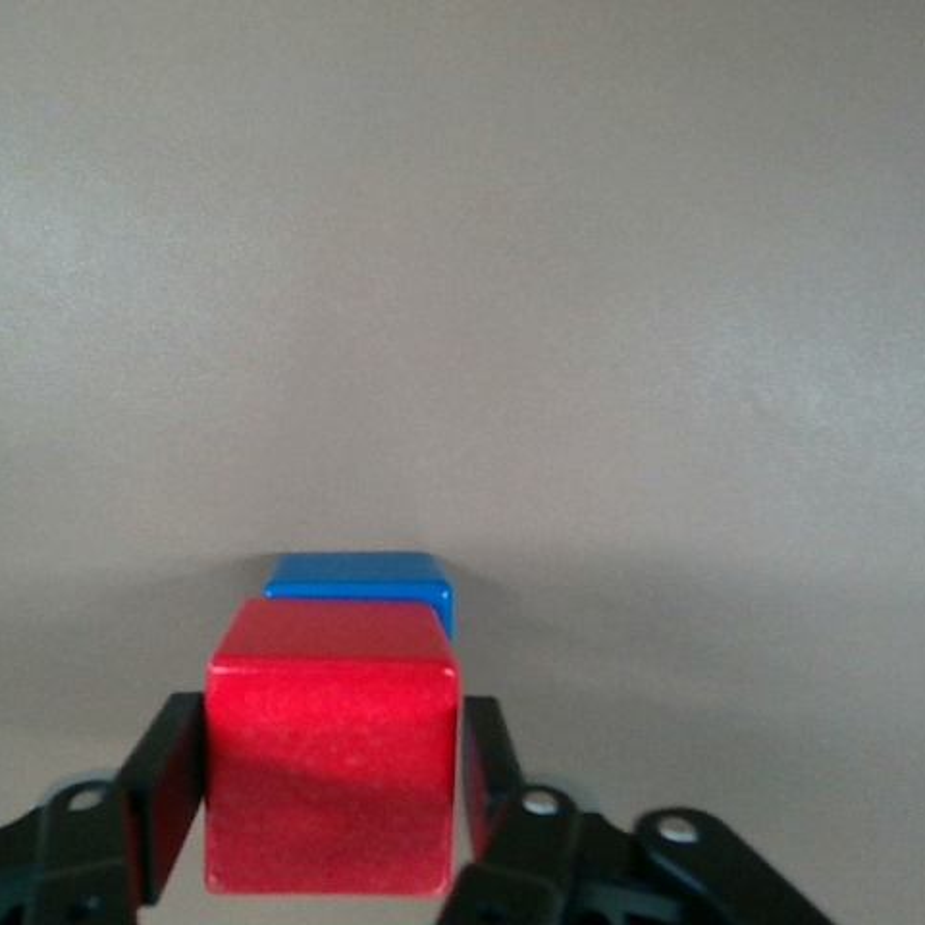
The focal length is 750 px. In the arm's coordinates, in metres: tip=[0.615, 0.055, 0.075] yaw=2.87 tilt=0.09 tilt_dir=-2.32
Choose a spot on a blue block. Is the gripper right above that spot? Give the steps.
Blue block: at (359, 577)
Going straight down, the gripper lands at: (339, 737)
Error right in the image ~ 0.006 m
Error up in the image ~ 0.029 m
Image right, in the arm's axes = (cos(yaw), sin(yaw)) = (cos(2.87), sin(2.87)) = (-0.963, 0.268)
Image up, in the arm's axes = (-sin(yaw), cos(yaw)) = (-0.268, -0.963)
Move = error right * image right + error up * image up = 0.006 * (-0.963, 0.268) + 0.029 * (-0.268, -0.963) = (-0.014, -0.026) m
Target = tip + move = (0.615, 0.055) + (-0.014, -0.026) = (0.601, 0.029) m
Distance to move = sqrt((-0.014)**2 + (-0.026)**2) = 0.030 m
Lined up (within 0.02 m)? 0.030 >= 0.02, so no
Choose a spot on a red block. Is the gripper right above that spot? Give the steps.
Red block: at (334, 694)
Going straight down, the gripper lands at: (339, 737)
Error right in the image ~ -0.001 m
Error up in the image ~ 0.017 m
Image right, in the arm's axes = (cos(yaw), sin(yaw)) = (cos(2.87), sin(2.87)) = (-0.963, 0.268)
Image up, in the arm's axes = (-sin(yaw), cos(yaw)) = (-0.268, -0.963)
Move = error right * image right + error up * image up = -0.001 * (-0.963, 0.268) + 0.017 * (-0.268, -0.963) = (-0.004, -0.017) m
Target = tip + move = (0.615, 0.055) + (-0.004, -0.017) = (0.611, 0.038) m
Distance to move = sqrt((-0.004)**2 + (-0.017)**2) = 0.017 m
Lined up (within 0.02 m)? 0.017 < 0.02, so yes
